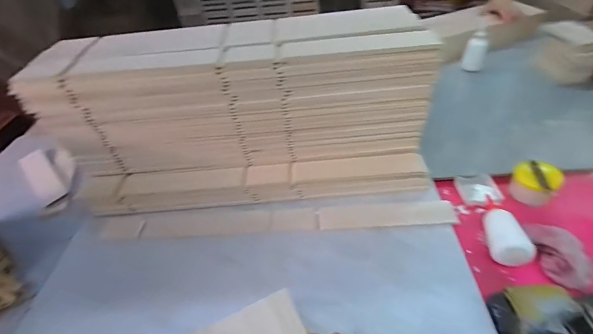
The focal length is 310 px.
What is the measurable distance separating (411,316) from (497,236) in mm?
216

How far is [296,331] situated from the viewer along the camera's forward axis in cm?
43.6

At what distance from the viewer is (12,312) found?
584 millimetres

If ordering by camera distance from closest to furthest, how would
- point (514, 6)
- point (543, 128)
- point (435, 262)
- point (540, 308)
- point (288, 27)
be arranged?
point (540, 308), point (435, 262), point (288, 27), point (543, 128), point (514, 6)

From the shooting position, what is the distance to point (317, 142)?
0.676 metres

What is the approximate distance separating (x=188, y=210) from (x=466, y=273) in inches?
22.54

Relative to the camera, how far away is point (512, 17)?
103.8cm

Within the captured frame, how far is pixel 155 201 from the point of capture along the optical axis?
27.53 inches

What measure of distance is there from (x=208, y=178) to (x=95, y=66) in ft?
1.025

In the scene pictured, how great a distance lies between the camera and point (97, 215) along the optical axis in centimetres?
70.5

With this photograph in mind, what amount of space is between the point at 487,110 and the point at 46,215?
110.8 cm

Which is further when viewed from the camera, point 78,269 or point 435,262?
point 78,269

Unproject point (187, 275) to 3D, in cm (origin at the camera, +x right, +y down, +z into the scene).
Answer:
(-23.0, 23.0, 66.8)

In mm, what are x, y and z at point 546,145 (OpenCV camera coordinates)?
(595, -51, 722)

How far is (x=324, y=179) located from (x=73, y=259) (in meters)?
0.548

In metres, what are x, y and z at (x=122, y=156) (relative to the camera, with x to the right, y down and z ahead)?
(-0.382, -0.024, 0.696)

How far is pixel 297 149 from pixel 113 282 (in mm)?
464

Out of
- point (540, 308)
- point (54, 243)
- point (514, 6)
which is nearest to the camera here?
point (540, 308)

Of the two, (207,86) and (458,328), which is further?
(207,86)

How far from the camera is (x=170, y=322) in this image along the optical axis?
624 millimetres

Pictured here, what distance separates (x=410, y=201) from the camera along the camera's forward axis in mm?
669

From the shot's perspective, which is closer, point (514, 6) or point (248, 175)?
point (248, 175)

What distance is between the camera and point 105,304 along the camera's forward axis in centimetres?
62.8
